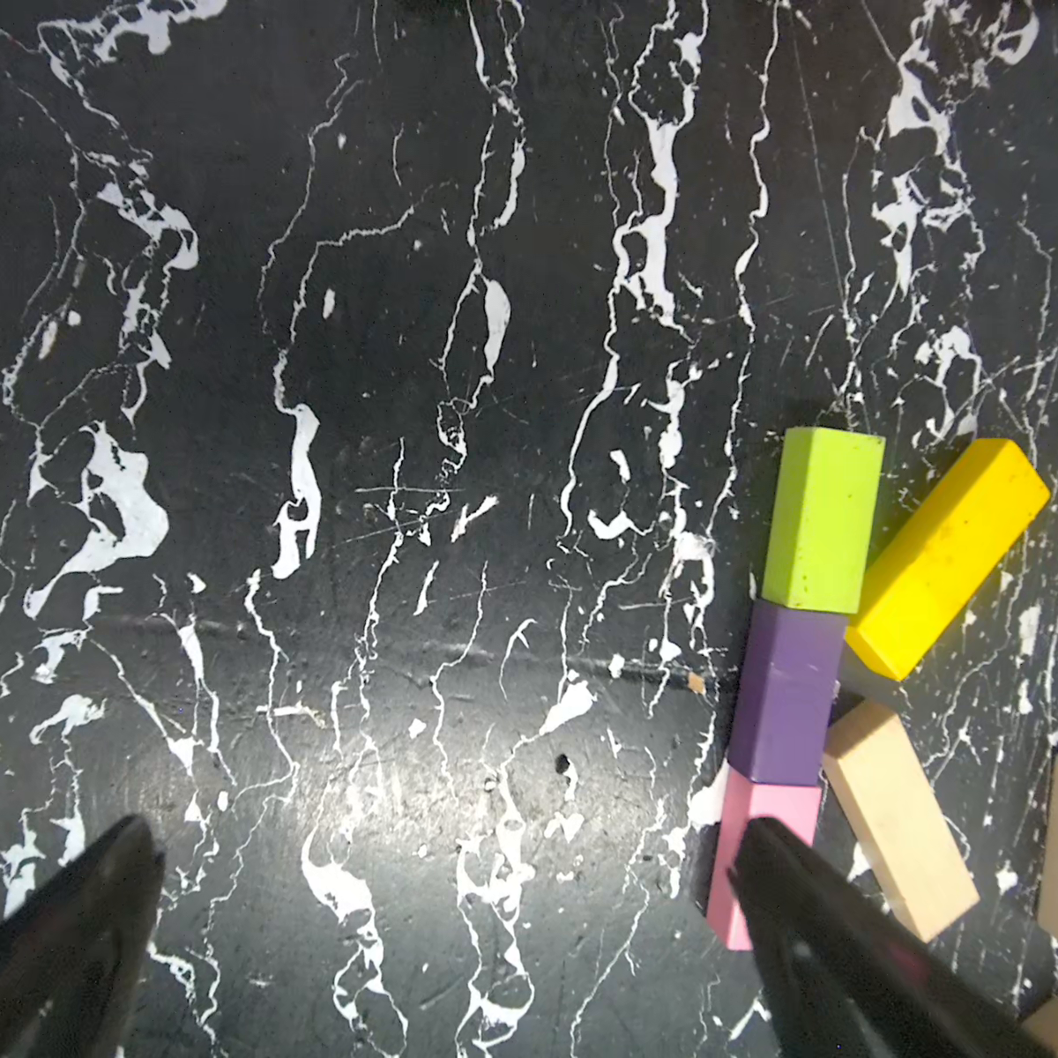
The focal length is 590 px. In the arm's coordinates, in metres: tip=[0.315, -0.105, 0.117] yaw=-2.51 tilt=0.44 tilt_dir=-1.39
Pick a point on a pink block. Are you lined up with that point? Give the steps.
Pink block: at (767, 795)
Where the gripper would land: (395, 652)
Error right in the picture ≈ 0.134 m
Error up in the picture ≈ -0.054 m
Picture right, in the arm's axes = (cos(yaw), sin(yaw)) = (cos(-2.51), sin(-2.51)) = (-0.807, -0.590)
Picture up, in the arm's axes = (-sin(yaw), cos(yaw)) = (0.590, -0.807)
Move = error right × picture right + error up × picture up = 0.134 × (-0.807, -0.590) + (-0.054) × (0.590, -0.807) = (-0.140, -0.035) m
New position = tip + move = (0.315, -0.105) + (-0.140, -0.035) = (0.175, -0.140) m
Length of the move = √((-0.140)² + (-0.035)²) = 0.144 m
Lined up (within 0.02 m)? 0.144 ≥ 0.02, so no
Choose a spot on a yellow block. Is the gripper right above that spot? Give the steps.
Yellow block: at (926, 575)
Where the gripper would land: (395, 652)
Error right in the picture ≈ 0.195 m
Error up in the picture ≈ 0.021 m
Picture right, in the arm's axes = (cos(yaw), sin(yaw)) = (cos(-2.51), sin(-2.51)) = (-0.807, -0.590)
Picture up, in the arm's axes = (-sin(yaw), cos(yaw)) = (0.590, -0.807)
Move = error right × picture right + error up × picture up = 0.195 × (-0.807, -0.590) + 0.021 × (0.590, -0.807) = (-0.145, -0.132) m
New position = tip + move = (0.315, -0.105) + (-0.145, -0.132) = (0.170, -0.237) m
Length of the move = √((-0.145)² + (-0.132)²) = 0.196 m
Lined up (within 0.02 m)? 0.196 ≥ 0.02, so no
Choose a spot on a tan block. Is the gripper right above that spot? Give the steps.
Tan block: at (878, 780)
Where the gripper would land: (395, 652)
Error right in the picture ≈ 0.181 m
Error up in the picture ≈ -0.053 m
Picture right, in the arm's axes = (cos(yaw), sin(yaw)) = (cos(-2.51), sin(-2.51)) = (-0.807, -0.590)
Picture up, in the arm's axes = (-sin(yaw), cos(yaw)) = (0.590, -0.807)
Move = error right × picture right + error up × picture up = 0.181 × (-0.807, -0.590) + (-0.053) × (0.590, -0.807) = (-0.177, -0.064) m
New position = tip + move = (0.315, -0.105) + (-0.177, -0.064) = (0.138, -0.169) m
Length of the move = √((-0.177)² + (-0.064)²) = 0.188 m
Lined up (within 0.02 m)? 0.188 ≥ 0.02, so no
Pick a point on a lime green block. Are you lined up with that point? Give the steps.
Lime green block: at (831, 460)
Where the gripper would land: (395, 652)
Error right in the picture ≈ 0.152 m
Error up in the picture ≈ 0.060 m
Picture right, in the arm's axes = (cos(yaw), sin(yaw)) = (cos(-2.51), sin(-2.51)) = (-0.807, -0.590)
Picture up, in the arm's axes = (-sin(yaw), cos(yaw)) = (0.590, -0.807)
Move = error right × picture right + error up × picture up = 0.152 × (-0.807, -0.590) + 0.060 × (0.590, -0.807) = (-0.087, -0.138) m
New position = tip + move = (0.315, -0.105) + (-0.087, -0.138) = (0.228, -0.243) m
Length of the move = √((-0.087)² + (-0.138)²) = 0.163 m
Lined up (within 0.02 m)? 0.163 ≥ 0.02, so no
